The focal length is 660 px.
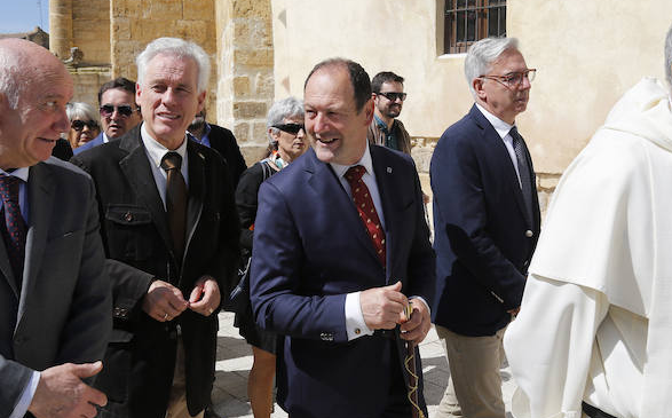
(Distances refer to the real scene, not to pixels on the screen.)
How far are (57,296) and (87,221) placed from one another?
10.9 inches

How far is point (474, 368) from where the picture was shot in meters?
2.99

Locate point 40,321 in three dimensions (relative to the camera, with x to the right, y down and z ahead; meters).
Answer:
(-0.87, 0.33, 2.02)

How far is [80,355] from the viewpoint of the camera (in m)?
2.14

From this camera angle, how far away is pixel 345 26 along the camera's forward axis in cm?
1048

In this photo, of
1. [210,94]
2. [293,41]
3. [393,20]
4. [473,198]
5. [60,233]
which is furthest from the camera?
[210,94]

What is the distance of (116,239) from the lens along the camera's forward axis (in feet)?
9.07

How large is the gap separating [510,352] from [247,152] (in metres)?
10.3

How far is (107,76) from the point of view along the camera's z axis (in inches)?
573

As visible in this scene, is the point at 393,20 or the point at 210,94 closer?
the point at 393,20

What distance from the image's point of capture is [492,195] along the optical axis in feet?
10.1

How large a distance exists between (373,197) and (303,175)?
291 mm

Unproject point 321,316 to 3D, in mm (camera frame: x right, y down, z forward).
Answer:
(-47, 355, 2206)

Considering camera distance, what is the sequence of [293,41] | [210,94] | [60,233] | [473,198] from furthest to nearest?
[210,94] → [293,41] → [473,198] → [60,233]

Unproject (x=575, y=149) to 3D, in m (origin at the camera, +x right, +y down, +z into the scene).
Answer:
(2.94, -0.73, 7.93)

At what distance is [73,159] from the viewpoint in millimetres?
2890

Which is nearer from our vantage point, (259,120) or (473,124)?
(473,124)

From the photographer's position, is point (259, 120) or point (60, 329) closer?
point (60, 329)

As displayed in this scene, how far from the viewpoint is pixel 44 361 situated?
206cm

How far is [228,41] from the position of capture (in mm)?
12208

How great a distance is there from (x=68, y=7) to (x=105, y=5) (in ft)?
3.03

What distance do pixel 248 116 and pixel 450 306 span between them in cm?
933

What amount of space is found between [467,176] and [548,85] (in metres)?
5.57
